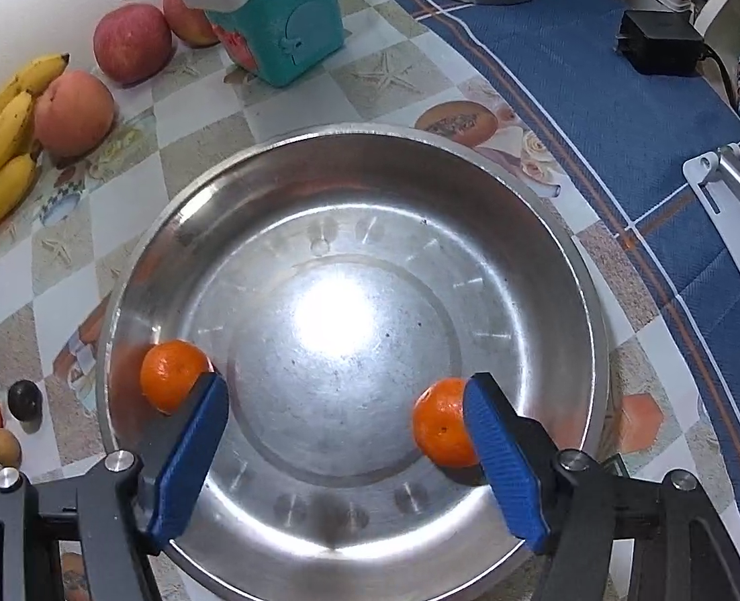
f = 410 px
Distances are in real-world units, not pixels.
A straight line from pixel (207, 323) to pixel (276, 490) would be 3.7 inches long.
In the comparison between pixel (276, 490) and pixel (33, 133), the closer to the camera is pixel (276, 490).
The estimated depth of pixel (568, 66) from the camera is 9.4 inches.
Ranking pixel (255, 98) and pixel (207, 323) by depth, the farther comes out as pixel (255, 98).
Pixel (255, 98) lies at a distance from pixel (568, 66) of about 9.0 inches.
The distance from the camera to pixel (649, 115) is 8.7 inches.
